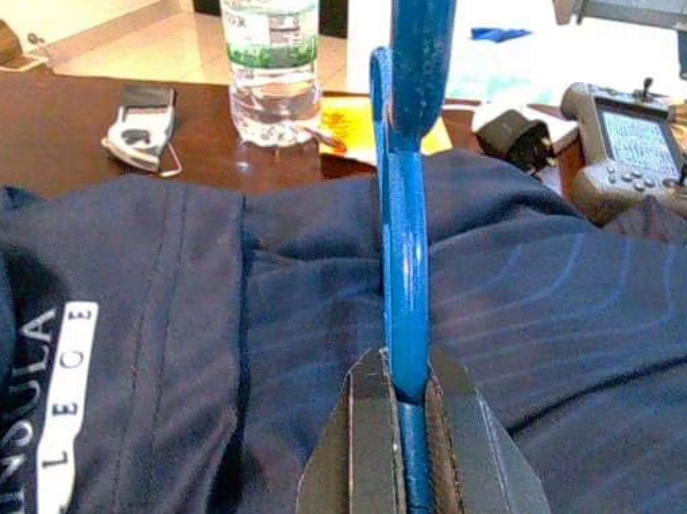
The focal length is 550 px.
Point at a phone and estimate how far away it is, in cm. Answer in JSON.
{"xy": [142, 111], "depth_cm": 47.8}
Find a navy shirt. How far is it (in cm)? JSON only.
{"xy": [599, 367], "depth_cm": 18.9}
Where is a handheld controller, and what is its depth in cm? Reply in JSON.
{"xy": [628, 143], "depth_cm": 44.2}
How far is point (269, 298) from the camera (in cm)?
20.1
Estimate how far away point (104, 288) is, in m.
0.19
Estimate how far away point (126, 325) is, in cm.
18.1
